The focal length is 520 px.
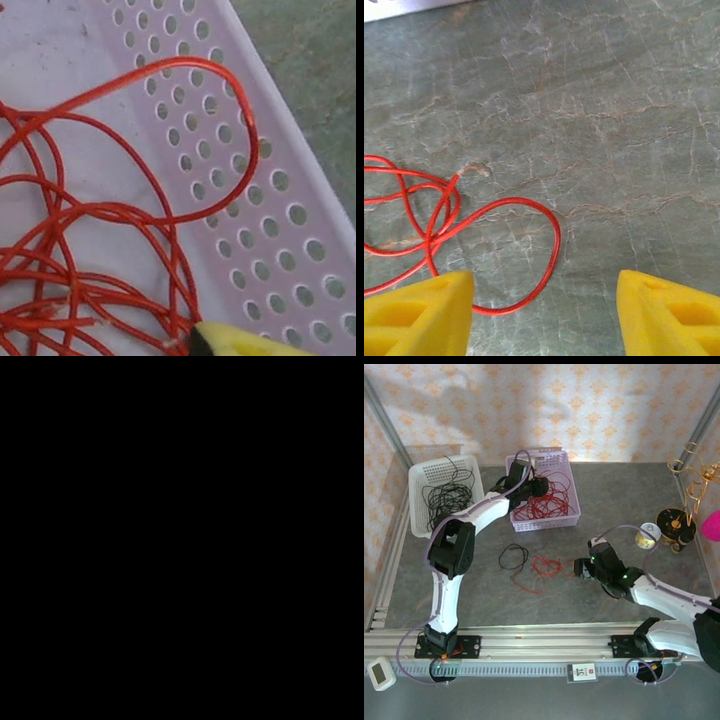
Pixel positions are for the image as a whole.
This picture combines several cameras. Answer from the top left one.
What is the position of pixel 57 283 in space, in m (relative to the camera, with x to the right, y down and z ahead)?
(-0.050, 0.044, 0.212)

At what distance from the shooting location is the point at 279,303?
9.10 inches

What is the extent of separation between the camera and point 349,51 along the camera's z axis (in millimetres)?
407

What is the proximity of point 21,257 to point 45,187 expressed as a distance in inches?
1.30

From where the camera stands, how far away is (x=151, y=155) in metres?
0.265

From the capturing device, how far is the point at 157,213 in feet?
0.840

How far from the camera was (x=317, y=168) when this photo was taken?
0.209 meters

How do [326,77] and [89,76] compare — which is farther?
[326,77]

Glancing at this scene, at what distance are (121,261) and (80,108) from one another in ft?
0.259

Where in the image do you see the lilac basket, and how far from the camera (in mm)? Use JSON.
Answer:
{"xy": [283, 225], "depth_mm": 220}

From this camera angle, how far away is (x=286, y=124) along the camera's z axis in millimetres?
211

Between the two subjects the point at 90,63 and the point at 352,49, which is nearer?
the point at 90,63

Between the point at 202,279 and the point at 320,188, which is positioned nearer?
the point at 320,188

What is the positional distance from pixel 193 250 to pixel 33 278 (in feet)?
0.270

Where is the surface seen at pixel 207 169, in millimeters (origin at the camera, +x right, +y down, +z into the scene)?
(12, -4, 245)

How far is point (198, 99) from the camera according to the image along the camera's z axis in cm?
23.9

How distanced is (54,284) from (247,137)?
0.101 meters

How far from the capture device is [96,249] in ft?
0.768
